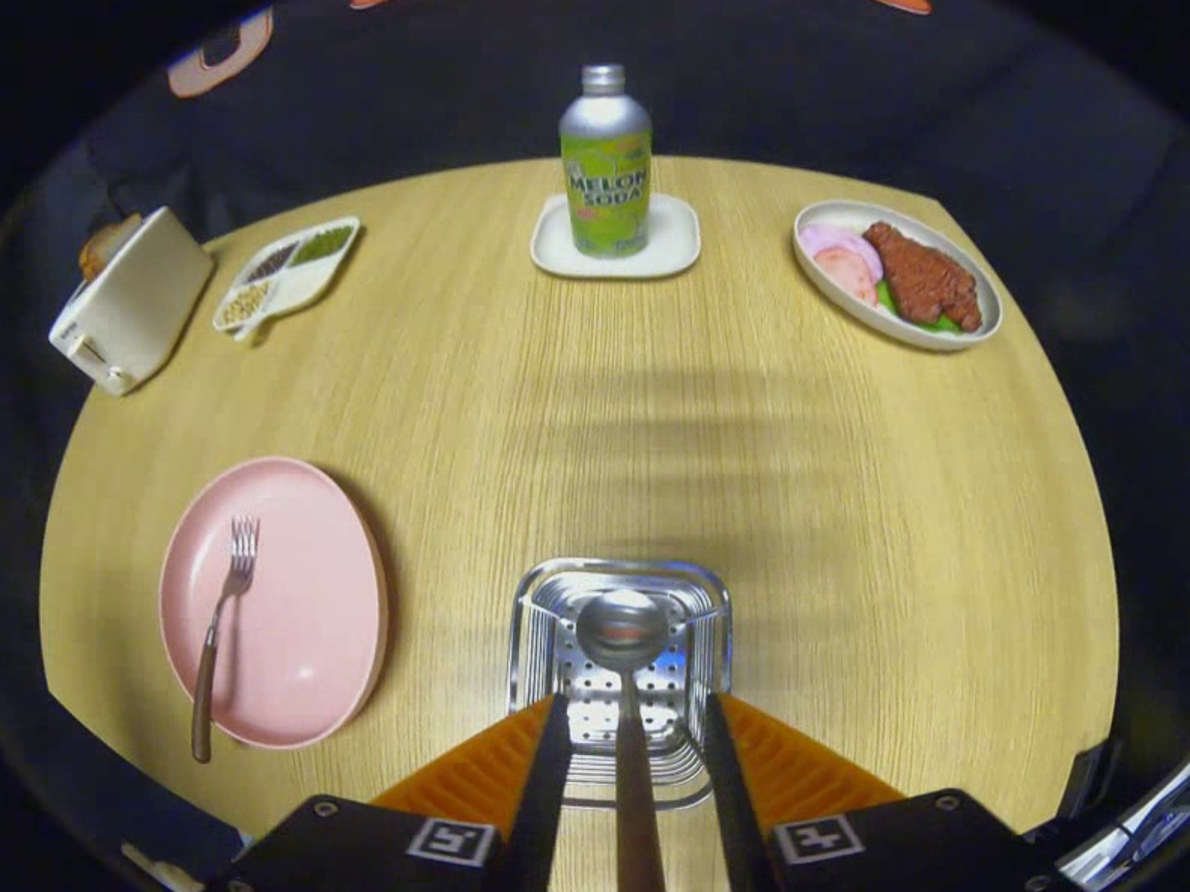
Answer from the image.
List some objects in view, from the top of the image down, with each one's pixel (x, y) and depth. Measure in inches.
- white divided dish: [847, 214]; 13.6 in
- green melon soda bottle: [632, 241]; 12.7 in
- white divided dish: [674, 242]; 13.5 in
- brown fried meat: [924, 283]; 12.0 in
- white divided dish: [292, 288]; 12.8 in
- fork with wooden handle: [244, 531]; 10.0 in
- pink oval plate: [300, 652]; 9.1 in

